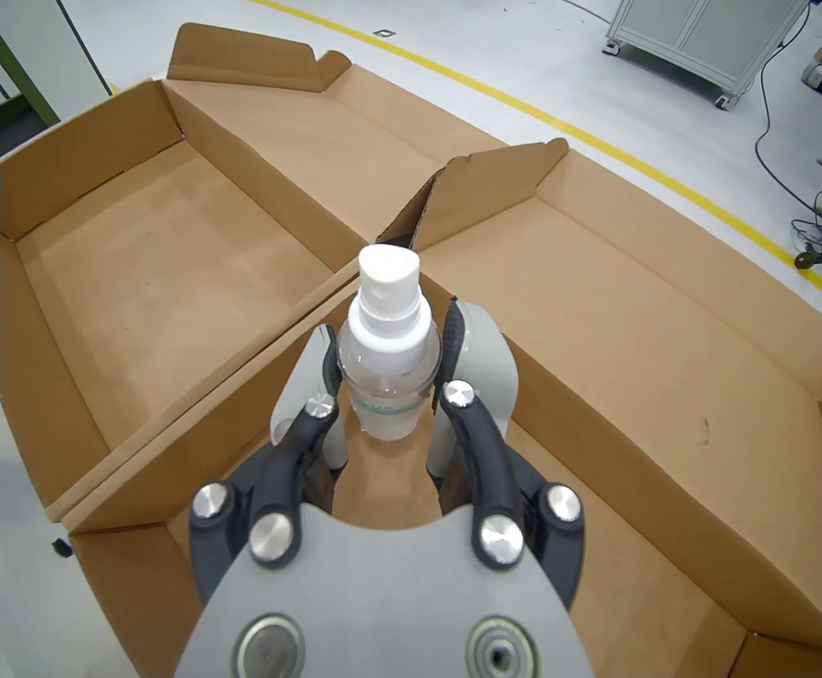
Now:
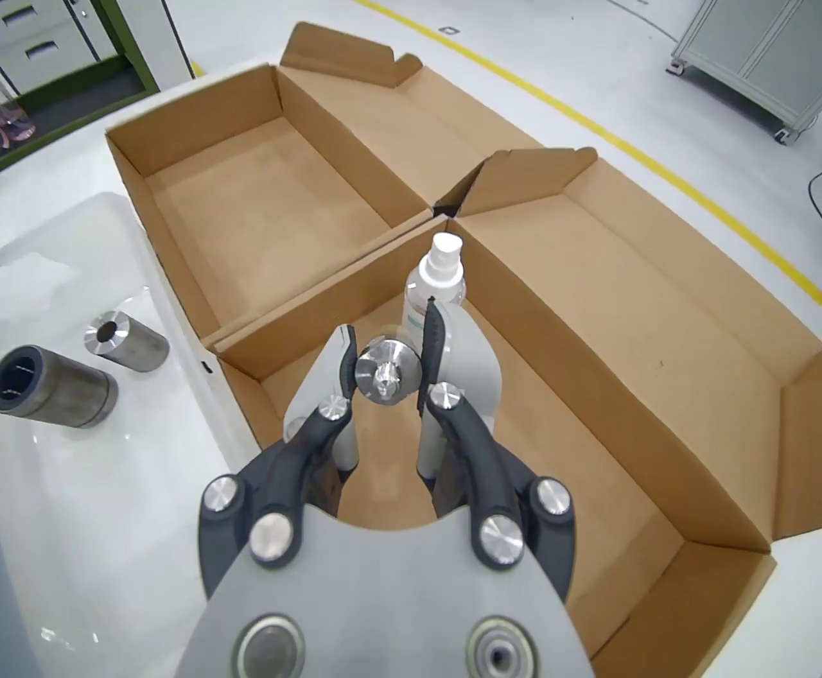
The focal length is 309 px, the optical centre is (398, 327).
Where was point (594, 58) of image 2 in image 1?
[532, 47]
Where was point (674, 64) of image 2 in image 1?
[610, 44]
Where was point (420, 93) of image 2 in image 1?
[352, 95]
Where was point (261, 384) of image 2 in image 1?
[166, 528]
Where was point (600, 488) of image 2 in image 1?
[643, 588]
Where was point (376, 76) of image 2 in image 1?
[295, 79]
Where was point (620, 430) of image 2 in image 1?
[665, 518]
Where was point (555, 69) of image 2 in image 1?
[495, 62]
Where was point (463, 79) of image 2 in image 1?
[404, 80]
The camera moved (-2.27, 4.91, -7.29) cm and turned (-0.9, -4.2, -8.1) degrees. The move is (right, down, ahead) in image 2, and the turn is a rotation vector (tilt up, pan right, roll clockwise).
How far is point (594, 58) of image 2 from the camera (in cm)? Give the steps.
Match in image 1: (532, 47)
Lens distortion: too large to triangulate
Depth by eye ≈ 191.1 cm
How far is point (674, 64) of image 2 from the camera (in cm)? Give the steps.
Match in image 1: (610, 44)
Lens distortion: too large to triangulate
Depth by eye ≈ 194.0 cm
